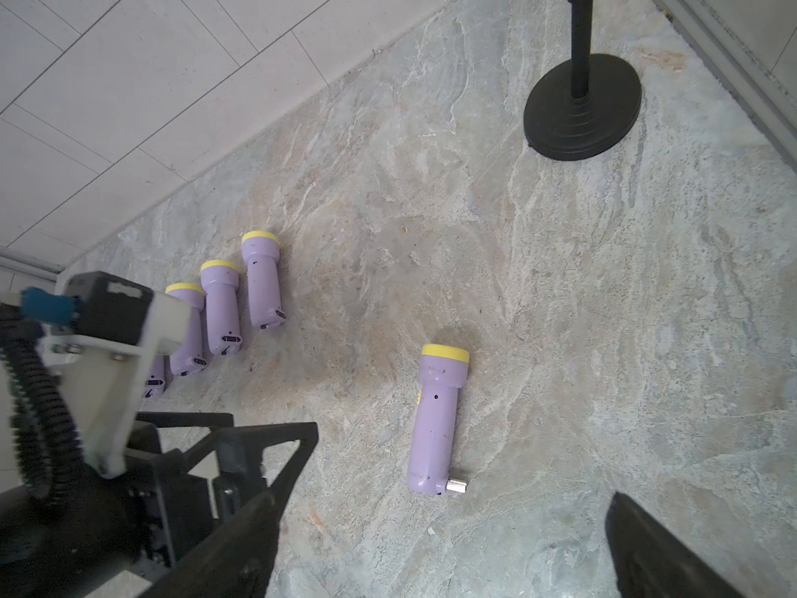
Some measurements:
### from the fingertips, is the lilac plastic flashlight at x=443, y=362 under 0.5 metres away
Yes.

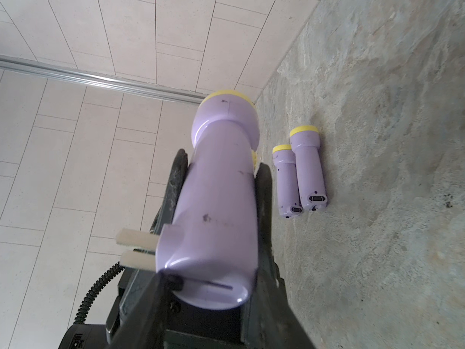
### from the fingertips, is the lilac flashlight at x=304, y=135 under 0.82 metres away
Yes.

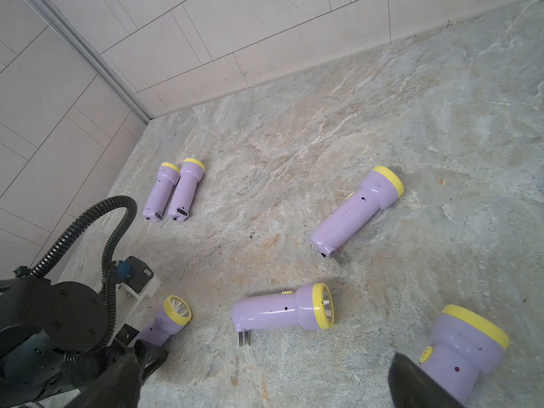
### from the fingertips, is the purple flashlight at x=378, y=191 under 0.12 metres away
No.

